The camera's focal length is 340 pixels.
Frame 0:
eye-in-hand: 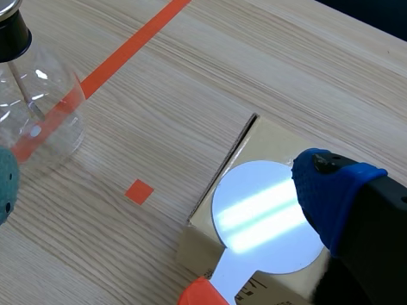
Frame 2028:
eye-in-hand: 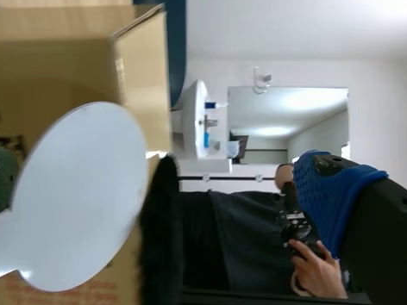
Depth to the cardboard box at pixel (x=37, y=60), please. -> Looking through the camera, the cardboard box at pixel (x=37, y=60) is about 12.3 cm away.
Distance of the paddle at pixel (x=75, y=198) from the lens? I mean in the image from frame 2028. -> The paddle at pixel (x=75, y=198) has a depth from the camera of 10.9 cm.
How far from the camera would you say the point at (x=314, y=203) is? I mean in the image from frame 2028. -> From the lens, the point at (x=314, y=203) is about 10.2 cm away.
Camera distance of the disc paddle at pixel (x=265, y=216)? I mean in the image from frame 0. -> The depth of the disc paddle at pixel (x=265, y=216) is 19.7 cm.
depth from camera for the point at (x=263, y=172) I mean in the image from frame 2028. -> The estimated depth of the point at (x=263, y=172) from the camera is 269.6 cm.
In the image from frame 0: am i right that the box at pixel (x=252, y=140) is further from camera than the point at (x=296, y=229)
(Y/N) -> Y.
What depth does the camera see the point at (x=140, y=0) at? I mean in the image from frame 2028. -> Along the camera's viewing axis, the point at (x=140, y=0) is 53.6 cm out.
